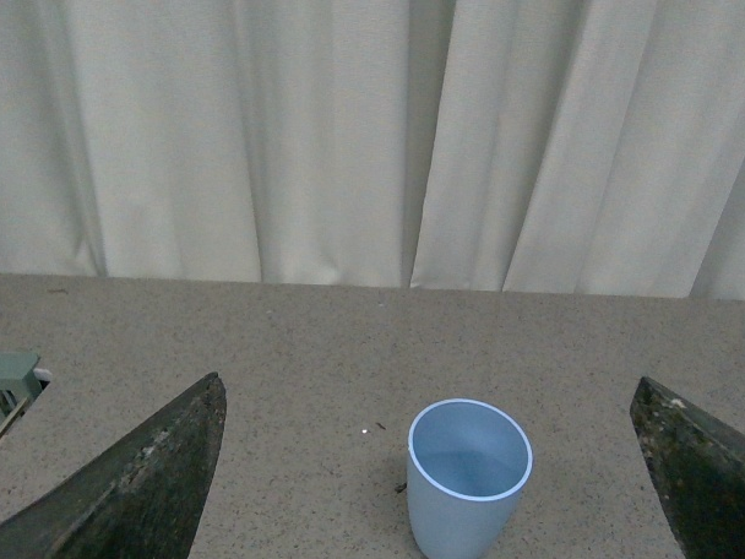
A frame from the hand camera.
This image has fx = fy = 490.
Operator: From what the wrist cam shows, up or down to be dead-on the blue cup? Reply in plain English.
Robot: From the wrist cam's viewpoint, getting the tool on the blue cup means going down.
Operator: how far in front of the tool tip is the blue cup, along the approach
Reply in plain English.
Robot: The fingertips would come level with the blue cup after a forward move of 18.0 centimeters.
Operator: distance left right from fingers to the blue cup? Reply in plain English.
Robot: With respect to the gripper tips, the lateral displacement of the blue cup is 5.6 centimeters to the right.
